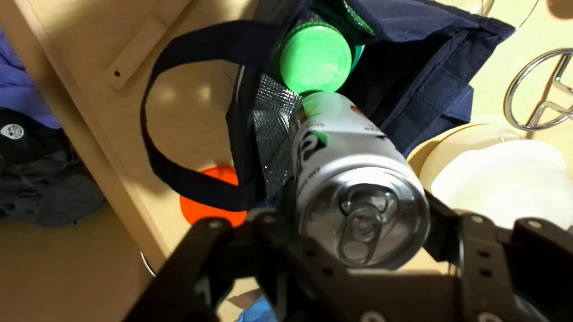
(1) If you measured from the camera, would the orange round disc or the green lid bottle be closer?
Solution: the green lid bottle
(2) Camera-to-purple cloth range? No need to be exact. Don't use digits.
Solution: twenty-four inches
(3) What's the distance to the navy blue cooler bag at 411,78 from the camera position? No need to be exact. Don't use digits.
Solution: eleven inches
